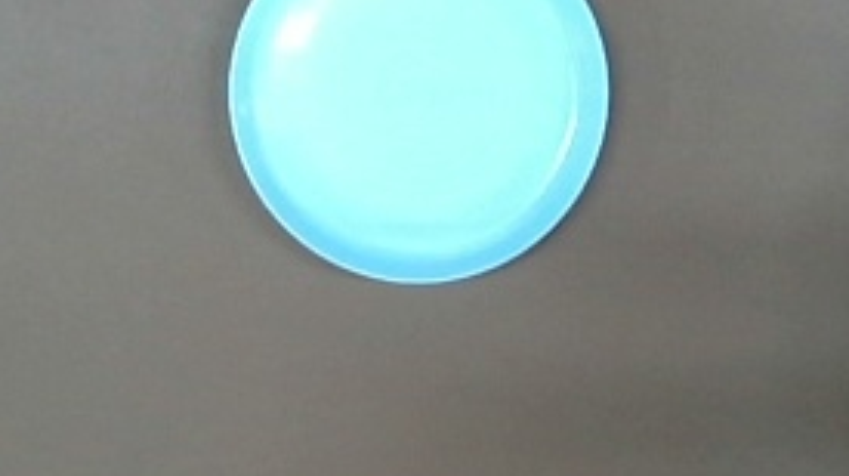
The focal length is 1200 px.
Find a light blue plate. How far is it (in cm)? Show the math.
Location: (418, 66)
Opposite edges: (230, 92), (606, 92)
Span in pixels = 606 - 230 = 376 px
Real span ≈ 18.6 cm
Depth = focal length × real span / span in pixels = 1200 × 18.6 / 376 = 59.4 cm
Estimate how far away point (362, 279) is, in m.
0.618
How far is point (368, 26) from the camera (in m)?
0.594
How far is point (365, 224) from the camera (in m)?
0.607
